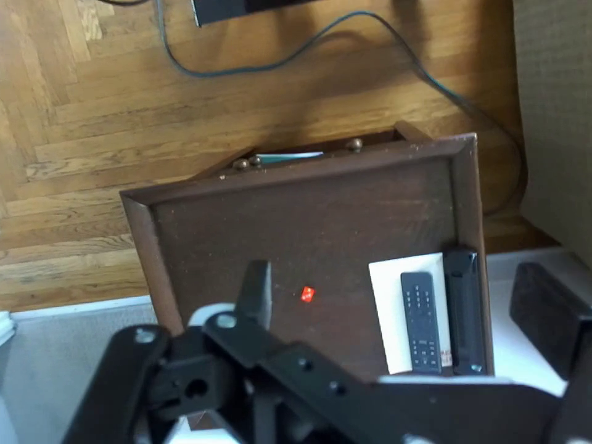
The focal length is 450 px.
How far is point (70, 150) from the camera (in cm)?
140.1
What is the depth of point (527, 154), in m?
1.17
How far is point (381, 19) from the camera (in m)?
1.19
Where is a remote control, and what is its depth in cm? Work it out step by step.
Pixel: (417, 281)
Endpoints: (406, 325), (437, 321)
Size in the image = √((437 - 406)² + (325 - 321)²) = 31 px
True size ≈ 4.4 cm
Distance = focal length · true size / size in the image = 450 · 4.4 / 31 = 63.9 cm
